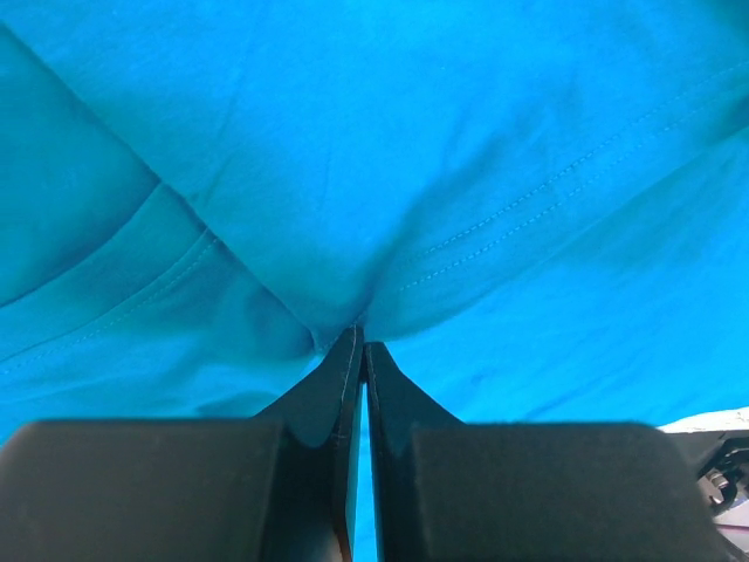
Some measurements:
Operator: Which side would I find the teal t-shirt @ column 503, row 186 on relative to my fingers, left or right?
Robot: Right
